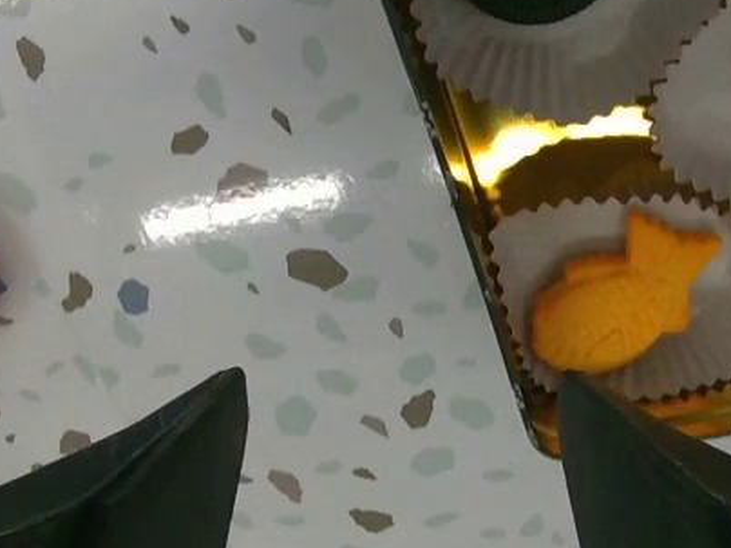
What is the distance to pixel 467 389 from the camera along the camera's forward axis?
0.865ft

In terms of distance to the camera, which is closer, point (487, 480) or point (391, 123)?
point (391, 123)

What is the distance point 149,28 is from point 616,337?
16.7 cm

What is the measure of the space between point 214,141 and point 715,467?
0.594 feet

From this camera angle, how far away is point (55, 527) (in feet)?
0.233

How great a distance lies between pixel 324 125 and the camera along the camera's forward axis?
0.722 ft

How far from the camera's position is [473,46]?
17.6 cm

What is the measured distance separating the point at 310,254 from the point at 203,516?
13.6cm

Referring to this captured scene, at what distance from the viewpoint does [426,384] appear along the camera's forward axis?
26.6 centimetres

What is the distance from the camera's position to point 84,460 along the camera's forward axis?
96mm

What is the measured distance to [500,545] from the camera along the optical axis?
0.305m

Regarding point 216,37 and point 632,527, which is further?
point 216,37

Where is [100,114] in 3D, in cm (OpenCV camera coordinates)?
(-8.3, -5.0, 23.0)

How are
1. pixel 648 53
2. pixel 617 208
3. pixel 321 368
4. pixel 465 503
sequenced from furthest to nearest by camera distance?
pixel 465 503 → pixel 321 368 → pixel 617 208 → pixel 648 53

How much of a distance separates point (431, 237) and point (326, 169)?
0.041m

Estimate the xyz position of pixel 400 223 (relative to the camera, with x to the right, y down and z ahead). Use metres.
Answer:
(0.012, -0.016, 0.233)

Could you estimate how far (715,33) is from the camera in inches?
6.87

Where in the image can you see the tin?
(447, 147)
